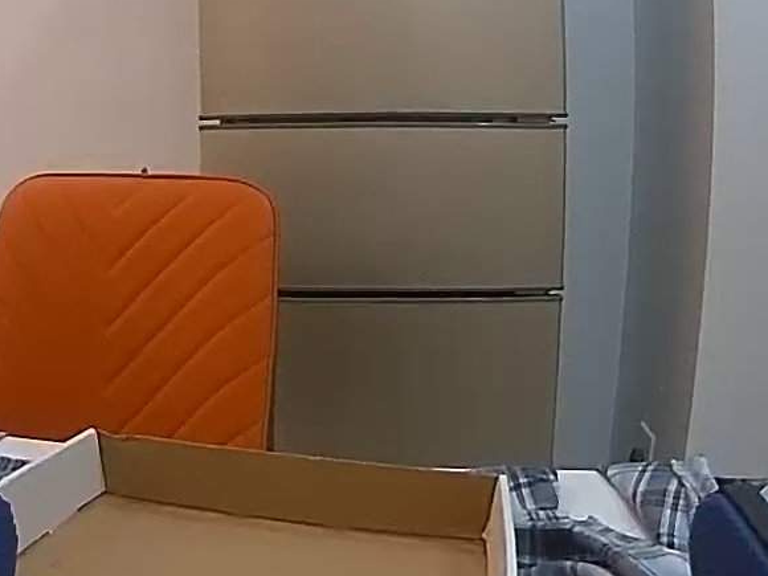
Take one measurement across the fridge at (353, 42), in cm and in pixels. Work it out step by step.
Physical size ≈ 51.1 cm
Opposite edges: (200, 45), (561, 40)
Apparent size = √((561 − 200)² + (45 − 40)²) = 361 px
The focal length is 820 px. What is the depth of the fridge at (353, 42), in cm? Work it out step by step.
Distance = focal length × physical size / apparent size = 820 × 51.1 / 361 = 116.1 cm
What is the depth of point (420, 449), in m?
1.189
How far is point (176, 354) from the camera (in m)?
0.737
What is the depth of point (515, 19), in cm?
108.7
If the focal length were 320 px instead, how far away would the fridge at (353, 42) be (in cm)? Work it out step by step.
Distance = focal length × physical size / apparent size = 320 × 51.1 / 361 = 45.3 cm
